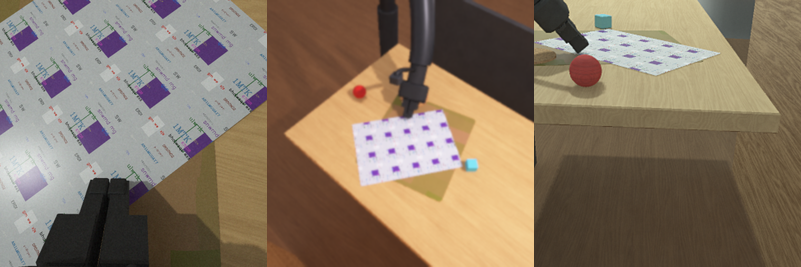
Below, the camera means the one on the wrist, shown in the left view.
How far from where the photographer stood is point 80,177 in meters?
0.163

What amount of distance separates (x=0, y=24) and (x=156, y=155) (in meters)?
0.196

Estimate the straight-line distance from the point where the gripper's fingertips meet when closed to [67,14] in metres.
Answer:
0.169

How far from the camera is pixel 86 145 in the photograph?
0.553 feet

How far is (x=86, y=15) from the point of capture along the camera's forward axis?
0.198 m

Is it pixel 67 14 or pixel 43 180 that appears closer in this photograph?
pixel 43 180

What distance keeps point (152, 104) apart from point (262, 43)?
0.103 metres

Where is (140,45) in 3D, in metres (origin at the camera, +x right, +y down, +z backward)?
(0.006, -0.076, -0.184)

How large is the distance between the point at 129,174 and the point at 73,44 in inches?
4.97

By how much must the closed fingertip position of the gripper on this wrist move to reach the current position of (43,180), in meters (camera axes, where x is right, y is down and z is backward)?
(-0.054, -0.005, -0.019)

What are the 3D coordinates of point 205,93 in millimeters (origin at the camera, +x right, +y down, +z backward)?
(56, -32, -166)

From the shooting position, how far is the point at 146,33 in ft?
0.609

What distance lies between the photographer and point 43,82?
187mm

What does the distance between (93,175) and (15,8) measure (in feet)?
0.600

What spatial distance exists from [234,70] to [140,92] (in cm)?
7.7

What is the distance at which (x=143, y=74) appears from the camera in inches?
6.96

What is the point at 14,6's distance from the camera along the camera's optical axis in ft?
0.696

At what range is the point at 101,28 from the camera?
0.633 feet

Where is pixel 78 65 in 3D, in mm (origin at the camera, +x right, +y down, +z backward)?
(-48, -59, -187)

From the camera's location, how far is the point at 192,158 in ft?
0.512

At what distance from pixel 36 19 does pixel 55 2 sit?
0.025 meters
